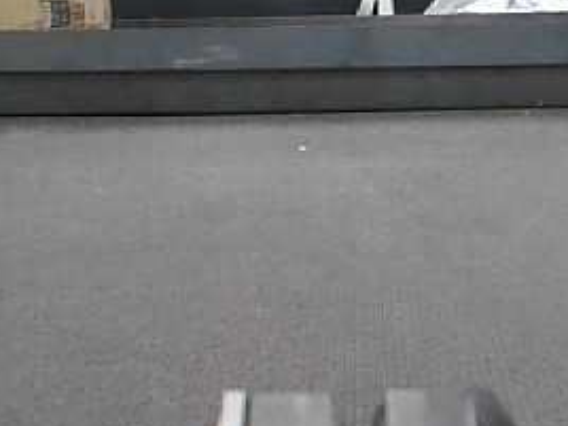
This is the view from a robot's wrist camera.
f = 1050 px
Operator: distance from camera to pixel (522,365)?
Robot: Roughly 0.466 meters.
Operator: the depth at the low dark rail at (357,62)?
Robot: Roughly 0.885 meters.
Operator: What depth does the camera see the belt at (314,240) at?
Robot: Roughly 0.624 meters.
Operator: I'm trying to tell which is farther from the camera, pixel (280,295) or pixel (160,83).
Robot: Pixel (160,83).
Operator: Is pixel (397,420) less than 0.076 meters away from where the picture was taken?
Robot: No.
